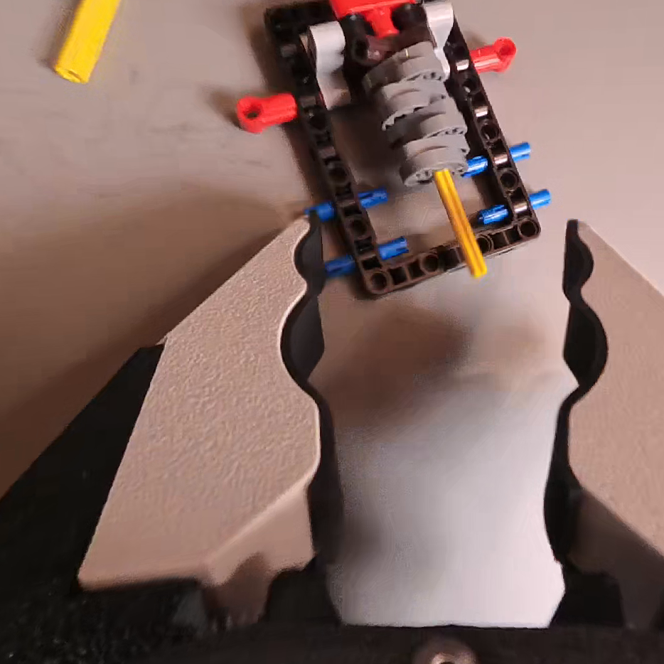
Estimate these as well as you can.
What margin of depth does pixel (216,28) have over pixel (261,405)? Report lengths in cm.
Answer:
Approximately 8.6 centimetres
Please estimate how far pixel (5,38) lies from pixel (313,205). Report lengths in cm.
Answer:
Approximately 9.3 centimetres
Is pixel (313,205) out past 20 centimetres from the camera? (yes/no)
Answer:
No
Estimate the distance between the camera and pixel (496,334). Report lengths in cm.
Answer:
Approximately 16.5 centimetres
